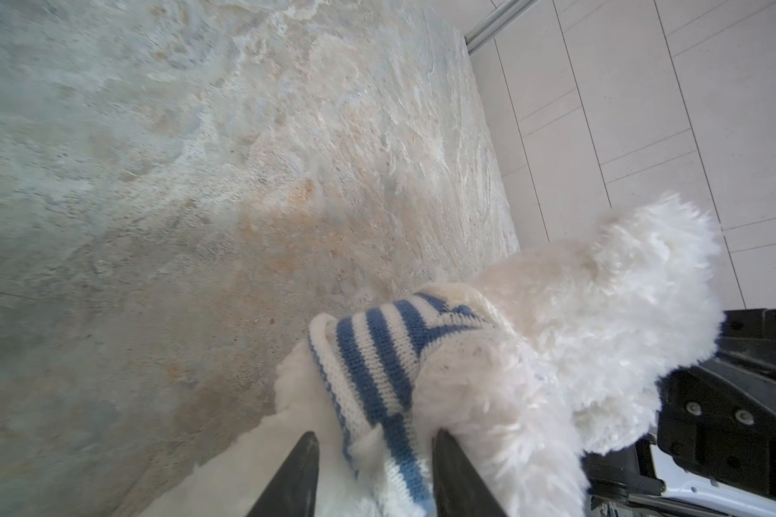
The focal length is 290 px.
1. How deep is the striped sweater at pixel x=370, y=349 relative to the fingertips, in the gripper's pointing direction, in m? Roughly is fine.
It's 0.03 m.
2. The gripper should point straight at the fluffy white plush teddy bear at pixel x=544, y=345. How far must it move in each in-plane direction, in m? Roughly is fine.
You'd go 0.07 m to the right and 0.01 m up.
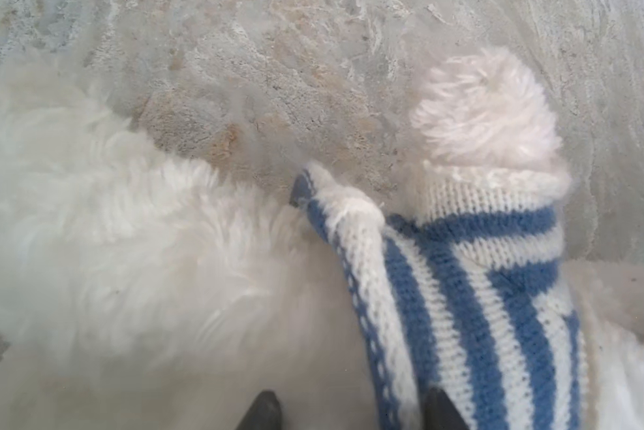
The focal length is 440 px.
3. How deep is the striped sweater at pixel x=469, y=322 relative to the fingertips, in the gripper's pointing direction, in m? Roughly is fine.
It's 0.01 m.
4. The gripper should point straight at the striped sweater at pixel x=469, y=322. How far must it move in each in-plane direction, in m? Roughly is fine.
You'd go 0.03 m to the right and 0.01 m up.
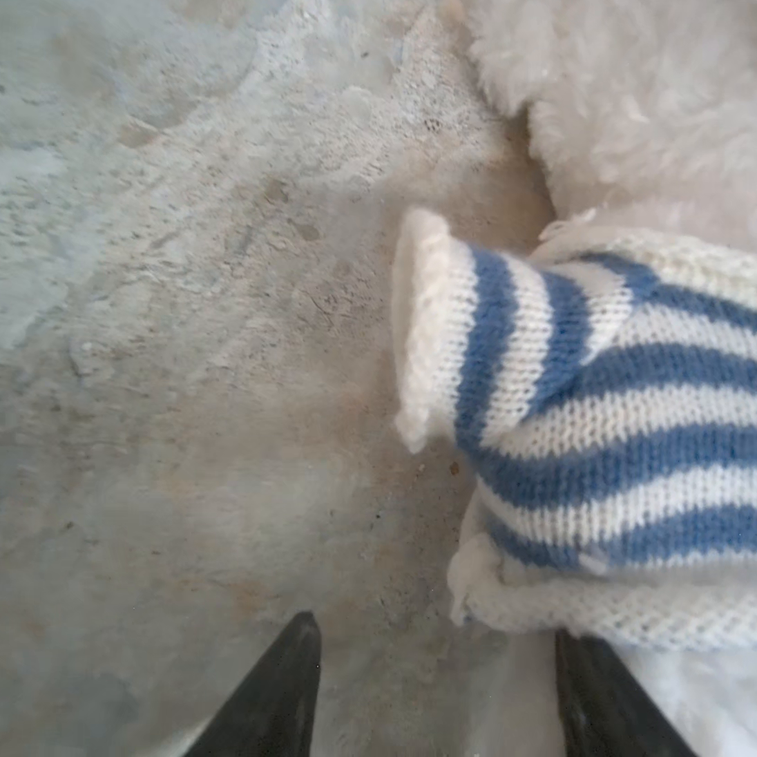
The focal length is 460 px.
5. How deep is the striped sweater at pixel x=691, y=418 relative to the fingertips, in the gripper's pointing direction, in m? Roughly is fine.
It's 0.01 m.
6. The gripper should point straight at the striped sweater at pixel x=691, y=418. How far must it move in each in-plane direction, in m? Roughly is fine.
You'd go 0.05 m to the right and 0.04 m up.
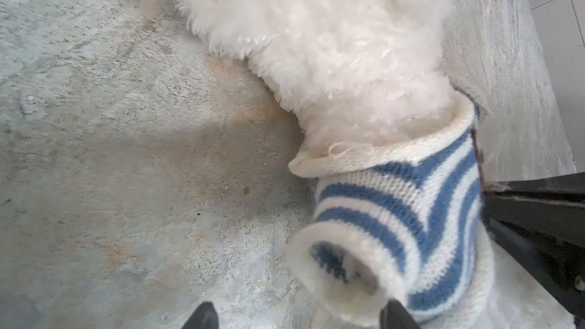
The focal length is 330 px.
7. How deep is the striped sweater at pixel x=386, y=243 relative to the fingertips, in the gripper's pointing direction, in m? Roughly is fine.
It's 0.03 m.
